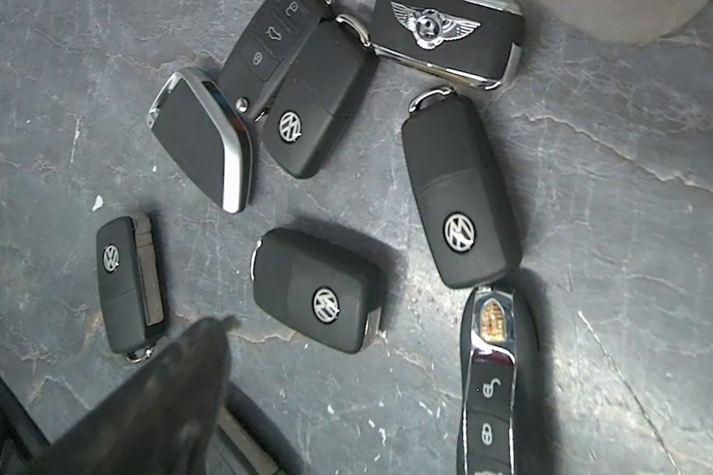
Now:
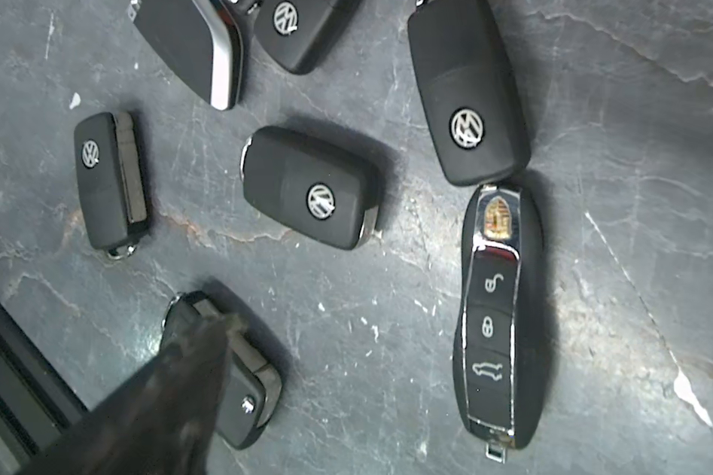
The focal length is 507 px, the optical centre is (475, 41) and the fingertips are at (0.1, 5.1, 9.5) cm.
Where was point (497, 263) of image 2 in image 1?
[494, 367]
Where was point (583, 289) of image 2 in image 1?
[580, 389]
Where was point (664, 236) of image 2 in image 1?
[654, 335]
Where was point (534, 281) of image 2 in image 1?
[530, 384]
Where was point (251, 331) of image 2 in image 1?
[263, 434]
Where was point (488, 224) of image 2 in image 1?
[484, 327]
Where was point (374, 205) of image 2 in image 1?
[377, 306]
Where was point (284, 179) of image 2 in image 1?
[291, 283]
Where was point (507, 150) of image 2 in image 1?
[499, 252]
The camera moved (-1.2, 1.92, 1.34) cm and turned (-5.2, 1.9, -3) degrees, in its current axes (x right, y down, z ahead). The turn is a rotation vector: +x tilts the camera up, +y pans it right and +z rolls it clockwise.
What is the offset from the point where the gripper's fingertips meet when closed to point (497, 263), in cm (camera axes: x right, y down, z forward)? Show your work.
Match in image 1: (494, 367)
Lens distortion: small, but non-square pixels can throw off triangulation
Estimated depth ≈ 16.9 cm
Right of the camera ≈ 0.7 cm
Down from the camera ≈ 6.9 cm
From the fingertips = (right, down, depth) − fingertips = (0.7, 6.9, 16.9) − (0.1, 5.1, 9.5) = (0.6, 1.8, 7.4) cm
Between the fingers? no
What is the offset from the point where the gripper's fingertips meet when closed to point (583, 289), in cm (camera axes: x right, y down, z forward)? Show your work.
Match in image 1: (580, 389)
Lens distortion: small
Without the rotation = (580, 389) rotated by (5.2, -1.9, 3) degrees = (541, 328)
Shift in x = 541 − 583 = -42 px
Pixels from centre = 541 − 475 = 66 px
Depth = (focal length × move right − pixels from centre × move ahead) ÷ shift = (507 × (-1.2) − 66 × 1.34) ÷ (-42) = (-608.4 − 88.44) ÷ (-42) = -696.84 ÷ (-42) = 16.6 cm
Right of the camera ≈ 3.5 cm
Down from the camera ≈ 7.6 cm
From the fingertips = (right, down, depth) − fingertips = (3.5, 7.6, 16.6) − (0.1, 5.1, 9.5) = (3.4, 2.5, 7.1) cm
Between the fingers? no
